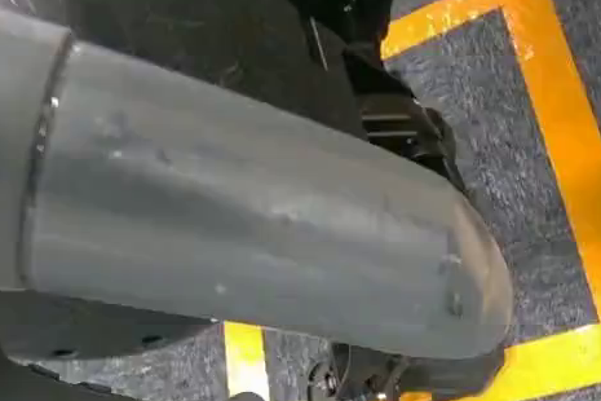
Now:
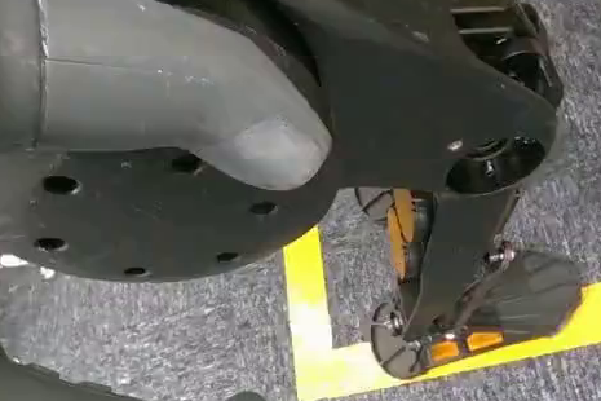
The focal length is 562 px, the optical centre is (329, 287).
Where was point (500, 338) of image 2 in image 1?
[430, 397]
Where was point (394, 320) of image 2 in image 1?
[329, 380]
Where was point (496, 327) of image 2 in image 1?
[426, 387]
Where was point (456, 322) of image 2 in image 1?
[388, 381]
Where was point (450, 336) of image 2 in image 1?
[382, 396]
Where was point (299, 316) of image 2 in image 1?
[238, 374]
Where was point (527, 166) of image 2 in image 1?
moved
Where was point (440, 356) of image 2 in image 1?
out of view
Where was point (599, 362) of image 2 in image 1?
out of view
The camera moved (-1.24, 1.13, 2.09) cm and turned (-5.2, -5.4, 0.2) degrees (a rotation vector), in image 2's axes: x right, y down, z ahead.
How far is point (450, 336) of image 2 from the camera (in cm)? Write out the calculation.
Match in image 1: (382, 396)
Lens distortion: small
With the camera's turn undone = (382, 396) rotated by (5.2, 5.4, -0.2) degrees = (435, 345)
Disparity in x = 435 - 450 = -15 px
Pixels from centre = 435 - 329 = 106 px
Depth = (focal length * move right - pixels from centre * move ahead) / disparity = (562 * (-1.24) - 106 * 2.09) / (-15) = (-696.88 - 221.54) / (-15) = -918.42 / (-15) = 61.2 cm
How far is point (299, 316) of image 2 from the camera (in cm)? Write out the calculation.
Match in image 1: (238, 374)
Lens distortion: small
With the camera's turn undone = (238, 374) rotated by (5.2, 5.4, -0.2) degrees = (293, 322)
Disparity in x = 293 - 299 = -6 px, too small to triangulate
Estimated depth ~ 77.8 cm
